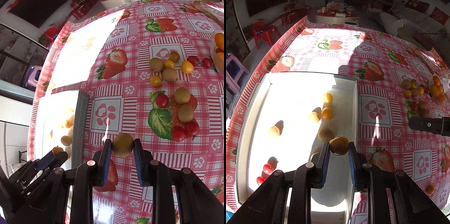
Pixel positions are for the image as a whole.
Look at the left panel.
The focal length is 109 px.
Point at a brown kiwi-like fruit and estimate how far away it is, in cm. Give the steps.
Location: (122, 144)
Endpoints: (122, 157), (123, 132)
Size in pixels = √((123 - 122)² + (157 - 132)²) = 25 px
True size ≈ 2.8 cm
Depth = focal length · true size / size in pixels = 109 · 2.8 / 25 = 12.2 cm
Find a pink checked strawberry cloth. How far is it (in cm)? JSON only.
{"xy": [177, 162], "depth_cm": 14.1}
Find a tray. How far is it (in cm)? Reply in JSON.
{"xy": [79, 118], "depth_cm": 21.0}
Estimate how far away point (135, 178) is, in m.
0.16
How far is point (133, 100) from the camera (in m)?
0.19
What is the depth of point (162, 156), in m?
0.15
